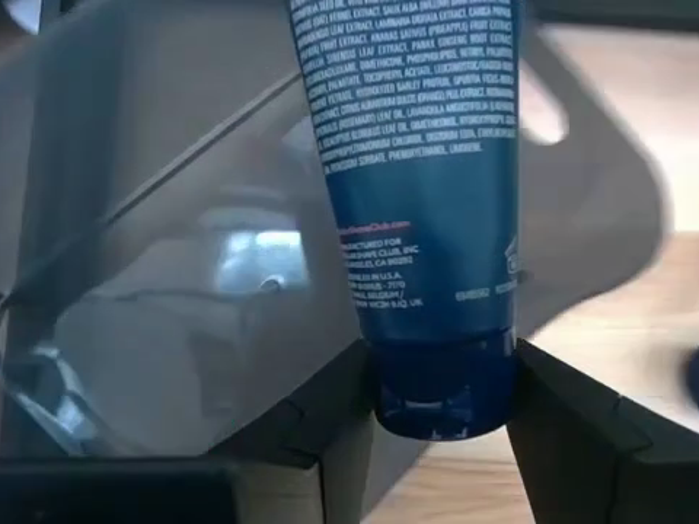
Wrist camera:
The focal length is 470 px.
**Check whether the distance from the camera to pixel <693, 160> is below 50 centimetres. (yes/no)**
Yes

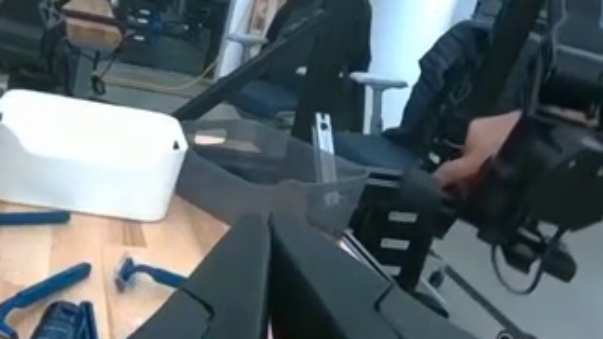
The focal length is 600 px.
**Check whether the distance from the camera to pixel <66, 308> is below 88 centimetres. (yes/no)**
Yes

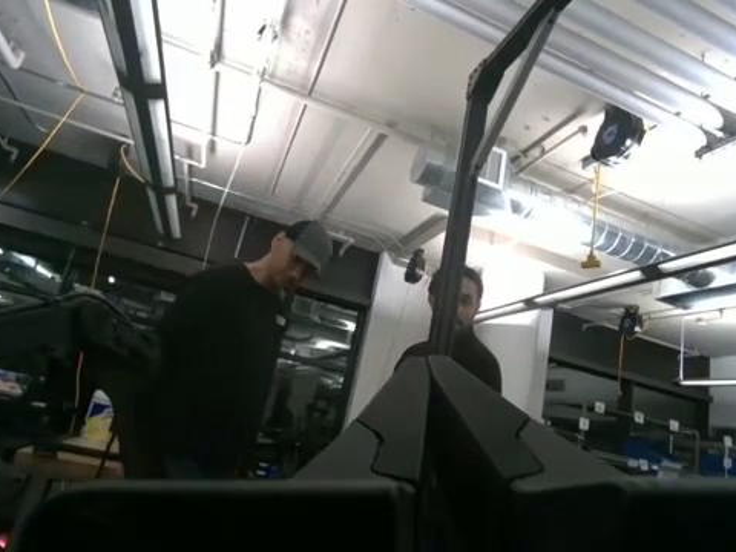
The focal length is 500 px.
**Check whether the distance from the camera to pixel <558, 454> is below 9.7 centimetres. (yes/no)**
Yes

